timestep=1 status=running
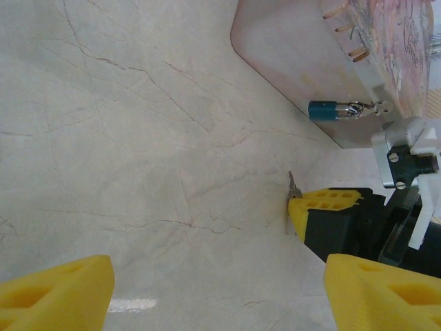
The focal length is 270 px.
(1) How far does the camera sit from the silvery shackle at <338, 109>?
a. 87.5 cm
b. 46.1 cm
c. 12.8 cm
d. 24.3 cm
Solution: d
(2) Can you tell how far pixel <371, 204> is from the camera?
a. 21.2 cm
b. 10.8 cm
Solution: a
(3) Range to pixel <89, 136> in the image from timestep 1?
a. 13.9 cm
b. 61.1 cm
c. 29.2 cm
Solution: a
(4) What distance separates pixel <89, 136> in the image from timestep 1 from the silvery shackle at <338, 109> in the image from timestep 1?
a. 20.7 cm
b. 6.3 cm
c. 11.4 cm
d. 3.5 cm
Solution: a
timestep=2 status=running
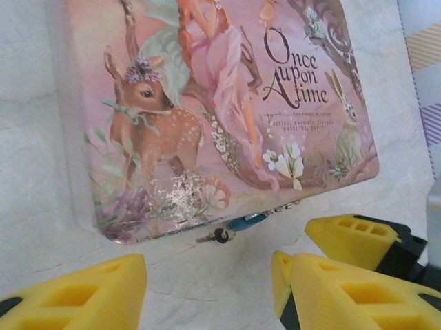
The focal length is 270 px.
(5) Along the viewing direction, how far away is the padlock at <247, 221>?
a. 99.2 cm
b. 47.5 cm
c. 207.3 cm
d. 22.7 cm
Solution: d
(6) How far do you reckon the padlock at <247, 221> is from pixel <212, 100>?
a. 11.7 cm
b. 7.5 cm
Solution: a
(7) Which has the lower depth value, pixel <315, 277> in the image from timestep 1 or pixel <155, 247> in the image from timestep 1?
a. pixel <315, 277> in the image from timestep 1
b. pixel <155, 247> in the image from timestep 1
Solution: b
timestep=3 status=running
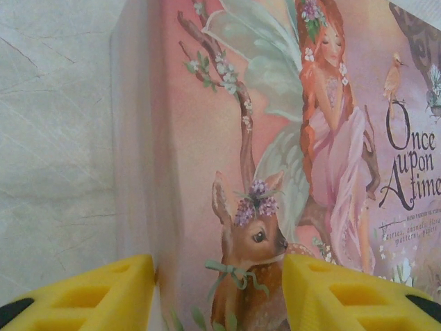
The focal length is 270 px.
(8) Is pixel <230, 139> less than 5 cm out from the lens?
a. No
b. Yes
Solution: a
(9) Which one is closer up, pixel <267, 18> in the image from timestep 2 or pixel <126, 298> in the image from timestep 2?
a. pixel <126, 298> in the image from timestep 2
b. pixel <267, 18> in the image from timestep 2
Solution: a
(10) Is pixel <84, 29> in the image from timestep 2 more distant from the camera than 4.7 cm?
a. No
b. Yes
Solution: b
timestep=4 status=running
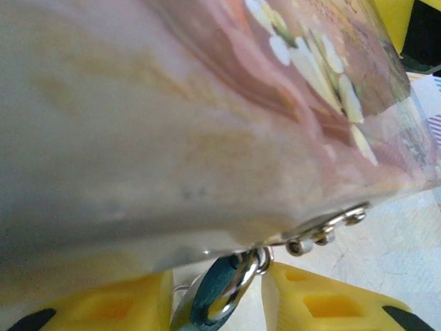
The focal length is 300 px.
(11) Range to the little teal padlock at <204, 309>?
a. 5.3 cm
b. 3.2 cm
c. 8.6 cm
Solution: c
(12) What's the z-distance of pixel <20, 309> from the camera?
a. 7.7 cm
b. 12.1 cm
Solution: a
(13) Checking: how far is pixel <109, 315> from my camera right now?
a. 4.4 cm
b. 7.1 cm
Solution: b
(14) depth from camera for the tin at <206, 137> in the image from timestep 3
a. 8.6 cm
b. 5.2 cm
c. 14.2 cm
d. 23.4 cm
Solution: a
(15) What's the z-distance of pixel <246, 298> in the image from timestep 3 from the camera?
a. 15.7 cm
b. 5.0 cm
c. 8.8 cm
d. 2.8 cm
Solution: c
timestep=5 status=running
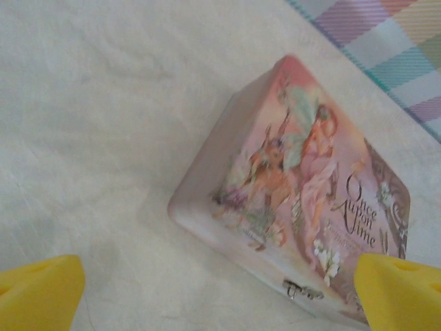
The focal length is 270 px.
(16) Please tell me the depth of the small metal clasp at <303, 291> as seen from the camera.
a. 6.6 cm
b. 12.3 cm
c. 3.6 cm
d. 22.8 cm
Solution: d
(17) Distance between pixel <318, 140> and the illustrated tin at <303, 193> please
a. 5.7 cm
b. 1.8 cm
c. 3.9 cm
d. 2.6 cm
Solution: a
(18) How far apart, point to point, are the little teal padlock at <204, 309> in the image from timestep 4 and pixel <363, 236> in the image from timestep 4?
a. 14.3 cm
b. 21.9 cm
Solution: b
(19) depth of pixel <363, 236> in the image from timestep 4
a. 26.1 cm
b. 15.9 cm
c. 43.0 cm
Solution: a
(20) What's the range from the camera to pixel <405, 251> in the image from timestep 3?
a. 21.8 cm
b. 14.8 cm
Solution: b
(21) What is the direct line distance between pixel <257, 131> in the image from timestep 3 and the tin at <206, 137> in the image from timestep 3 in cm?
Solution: 2.0 cm
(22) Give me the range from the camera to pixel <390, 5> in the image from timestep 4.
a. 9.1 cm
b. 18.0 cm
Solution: b
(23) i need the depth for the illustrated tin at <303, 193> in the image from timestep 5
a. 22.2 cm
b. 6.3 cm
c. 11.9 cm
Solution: a
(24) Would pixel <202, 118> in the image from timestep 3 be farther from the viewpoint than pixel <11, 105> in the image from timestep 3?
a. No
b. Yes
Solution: a
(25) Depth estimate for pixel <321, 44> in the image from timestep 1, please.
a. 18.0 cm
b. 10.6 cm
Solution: a
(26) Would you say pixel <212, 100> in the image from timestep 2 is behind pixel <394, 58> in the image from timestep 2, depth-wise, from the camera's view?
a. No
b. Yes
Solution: a
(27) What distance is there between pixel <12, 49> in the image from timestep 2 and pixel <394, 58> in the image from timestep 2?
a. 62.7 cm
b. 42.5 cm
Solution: a
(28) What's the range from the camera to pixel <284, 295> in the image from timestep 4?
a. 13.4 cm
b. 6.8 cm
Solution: b
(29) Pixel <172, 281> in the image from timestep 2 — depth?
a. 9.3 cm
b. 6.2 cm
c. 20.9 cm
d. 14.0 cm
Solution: c
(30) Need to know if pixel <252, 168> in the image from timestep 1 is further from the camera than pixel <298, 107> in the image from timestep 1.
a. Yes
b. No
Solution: b
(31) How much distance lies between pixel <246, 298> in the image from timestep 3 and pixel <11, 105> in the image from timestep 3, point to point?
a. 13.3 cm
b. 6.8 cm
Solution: a
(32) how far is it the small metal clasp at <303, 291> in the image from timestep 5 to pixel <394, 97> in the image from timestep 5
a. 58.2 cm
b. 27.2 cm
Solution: a
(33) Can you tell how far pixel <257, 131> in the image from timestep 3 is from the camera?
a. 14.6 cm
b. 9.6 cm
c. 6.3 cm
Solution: b
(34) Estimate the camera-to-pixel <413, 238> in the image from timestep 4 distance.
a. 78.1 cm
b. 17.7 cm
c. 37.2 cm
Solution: c
